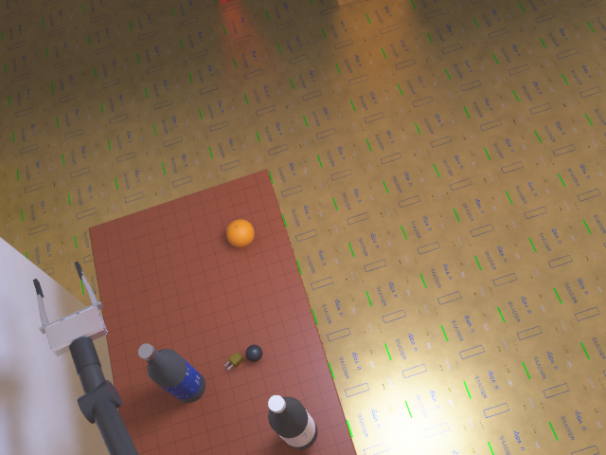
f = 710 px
(1) Which has the larger distance to the camera, the ball at (x=254, y=353) or the bottle at (x=292, y=422)? Tell me briefly.
Solution: It's the ball.
(2) Which has the larger distance to the camera, point (x=116, y=182) or point (x=187, y=389)? Tell me briefly.
Solution: It's point (x=116, y=182).
(3) Which has the larger distance to the camera, point (x=201, y=386) or point (x=528, y=409)? Tell me briefly.
Solution: It's point (x=528, y=409).
(4) Which has the larger distance to the camera, point (x=250, y=238) or point (x=287, y=413)? Tell me briefly.
Solution: It's point (x=250, y=238).
